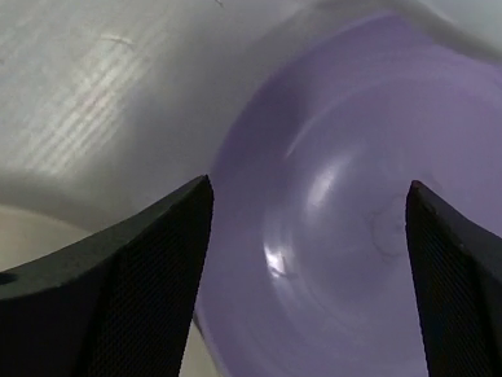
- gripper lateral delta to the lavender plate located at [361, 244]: Right by 2 centimeters
